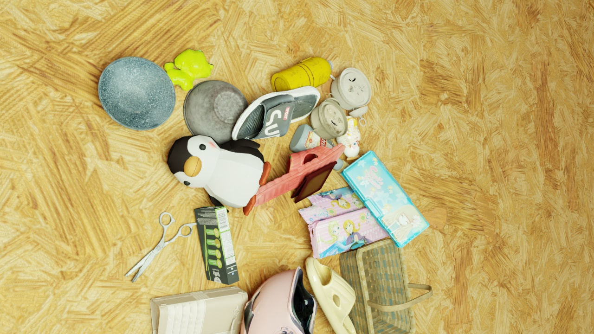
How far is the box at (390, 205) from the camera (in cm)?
103.7
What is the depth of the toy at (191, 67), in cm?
87.2
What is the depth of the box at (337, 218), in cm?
101.9
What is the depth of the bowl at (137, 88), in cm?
79.6
